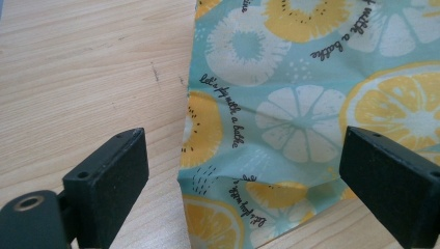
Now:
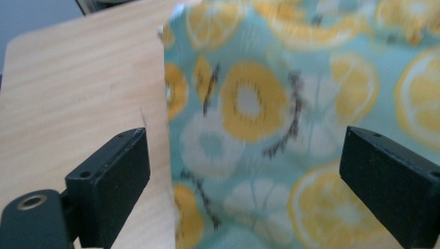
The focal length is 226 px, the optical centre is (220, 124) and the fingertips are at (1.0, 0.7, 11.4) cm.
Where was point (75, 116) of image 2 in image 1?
[79, 66]
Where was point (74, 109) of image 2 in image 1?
[78, 59]
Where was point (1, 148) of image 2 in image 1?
out of view
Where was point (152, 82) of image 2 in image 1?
[165, 37]
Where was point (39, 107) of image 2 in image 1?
[40, 56]
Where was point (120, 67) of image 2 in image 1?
[130, 21]
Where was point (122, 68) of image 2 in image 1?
[132, 22]
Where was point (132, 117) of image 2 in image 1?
[142, 70]
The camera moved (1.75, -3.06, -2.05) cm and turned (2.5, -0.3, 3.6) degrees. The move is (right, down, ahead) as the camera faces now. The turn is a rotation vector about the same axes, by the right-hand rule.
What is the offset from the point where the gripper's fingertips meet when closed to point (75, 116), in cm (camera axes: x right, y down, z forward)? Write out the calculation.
Same point in image 1: (79, 66)
Lens distortion: small
With the camera's turn undone = (79, 66) rotated by (-2.5, 0.3, -3.6) degrees = (79, 85)
Parallax in y = 85 - 116 = -31 px
Pixels from centre = 85 - 124 = -39 px
Depth = (focal length × move down - pixels from centre × move ahead) / parallax = (226 × (-3.06) - (-39) × (-2.05)) / (-31) = (-691.56 - 79.95) / (-31) = -771.51 / (-31) = 24.9 cm
Right of the camera = (x - centre x) × depth / focal length = (75 - 220) × 24.9 / 226 = -16.0 cm
Down from the camera = (y - centre y) × depth / focal length = (116 - 124) × 24.9 / 226 = -0.9 cm
Offset = (right, down, depth) - fingertips = (-16.0, -0.9, 24.9) - (1.0, 0.7, 11.4) = (-17.0, -1.6, 13.5) cm
If I closed now, would that point be between the fingertips? no
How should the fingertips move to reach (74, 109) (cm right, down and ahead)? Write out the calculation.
Same point in image 1: (78, 59)
Lens distortion: small
With the camera's turn undone = (78, 59) rotated by (-2.5, 0.3, -3.6) degrees = (78, 79)
Parallax in y = 79 - 109 = -30 px
Pixels from centre = 79 - 124 = -45 px
Depth = (focal length × move down - pixels from centre × move ahead) / parallax = (226 × (-3.06) - (-45) × (-2.05)) / (-30) = (-691.56 - 92.25) / (-30) = -783.81 / (-30) = 26.1 cm
Right of the camera ≈ -17.0 cm
Down from the camera ≈ -1.8 cm
Offset = (right, down, depth) - fingertips = (-17.0, -1.8, 26.1) - (1.0, 0.7, 11.4) = (-18.0, -2.5, 14.7) cm
If I closed now, would that point be between the fingertips? no
